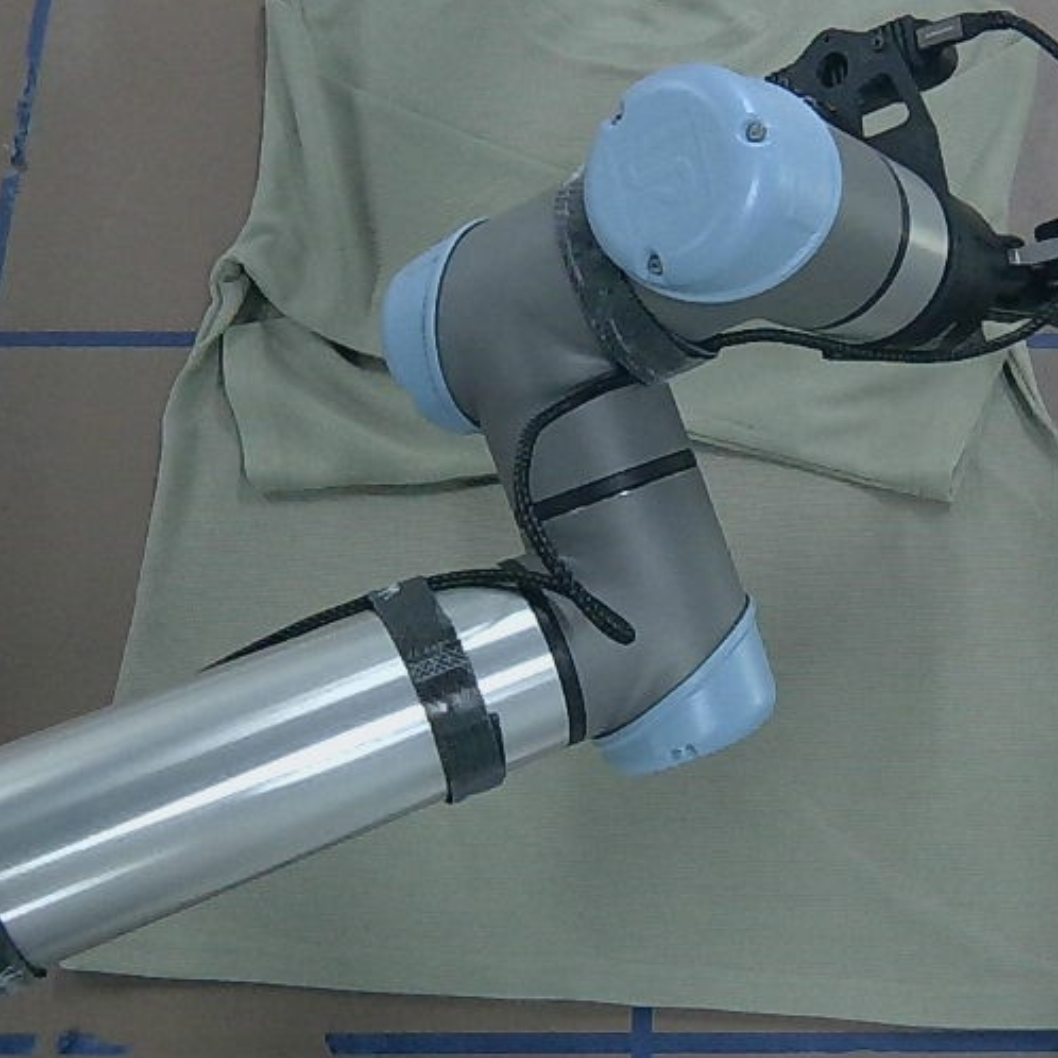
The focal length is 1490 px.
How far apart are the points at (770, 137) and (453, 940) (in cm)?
47.4
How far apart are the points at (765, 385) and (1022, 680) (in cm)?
22.6
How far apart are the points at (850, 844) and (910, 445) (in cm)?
23.6
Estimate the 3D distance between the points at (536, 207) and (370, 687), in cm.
18.4
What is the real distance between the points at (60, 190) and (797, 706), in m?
0.561
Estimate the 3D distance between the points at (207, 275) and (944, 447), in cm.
45.8
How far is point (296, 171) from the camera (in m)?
0.925
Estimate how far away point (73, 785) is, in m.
0.480
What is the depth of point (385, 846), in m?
0.789
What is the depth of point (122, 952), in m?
0.761
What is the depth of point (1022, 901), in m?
0.781
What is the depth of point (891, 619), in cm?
83.5
